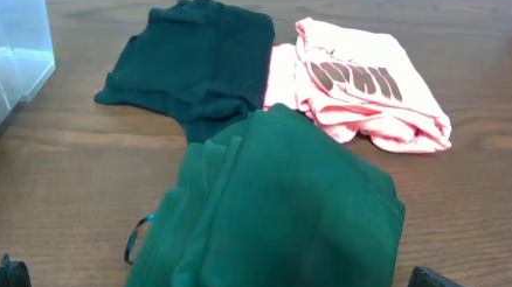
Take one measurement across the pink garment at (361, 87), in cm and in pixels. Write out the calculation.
Real span: about 15.6 cm
Edges: (270, 68), (436, 103)
Span in the image = sqrt((436 - 270)^2 + (103 - 68)^2) = 170 px
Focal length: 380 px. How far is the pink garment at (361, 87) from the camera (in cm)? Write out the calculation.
Distance = focal length * real span / span in the image = 380 * 15.6 / 170 = 34.9 cm
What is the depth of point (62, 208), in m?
0.273
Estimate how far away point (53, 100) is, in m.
0.359
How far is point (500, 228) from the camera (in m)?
0.275
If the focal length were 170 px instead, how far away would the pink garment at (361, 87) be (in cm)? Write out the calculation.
Distance = focal length * real span / span in the image = 170 * 15.6 / 170 = 15.6 cm
